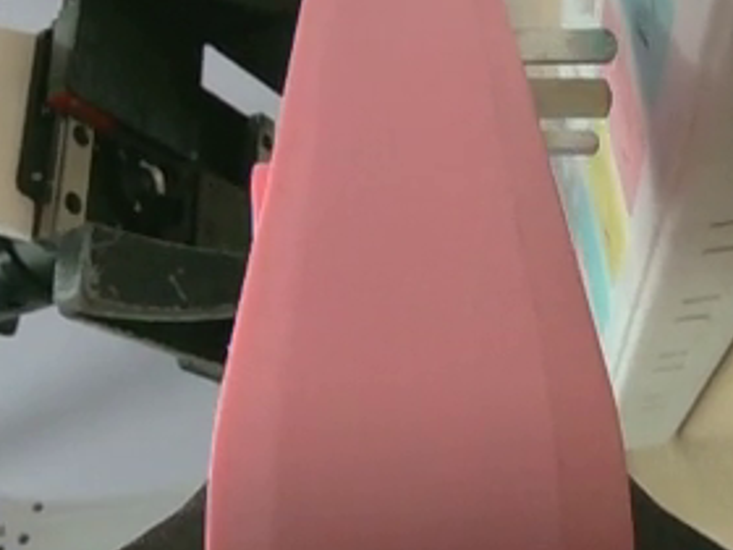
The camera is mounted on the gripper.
Distance (the point at (344, 404), the point at (687, 336)) (centimeters) = 17.5
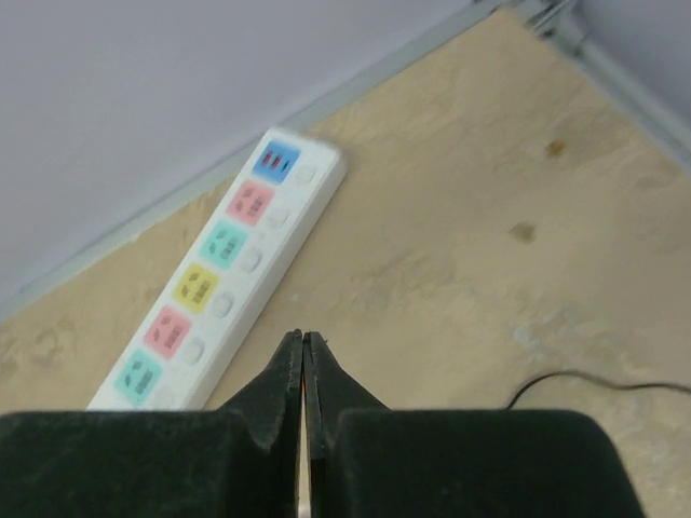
Distance (the point at (470, 303), the point at (389, 105)) (centimeters) = 19.5
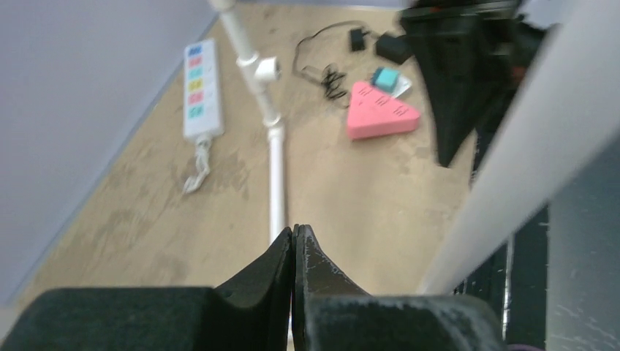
Distance (the point at (313, 104), the point at (512, 323)) (centimeters) = 50.5
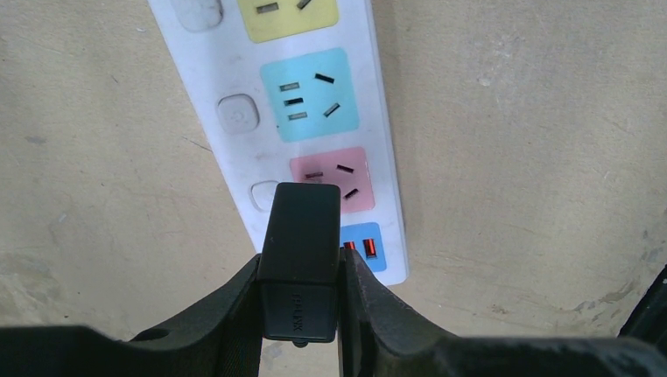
Distance (the point at (294, 131), the point at (256, 59)) (centimeters) = 3.2
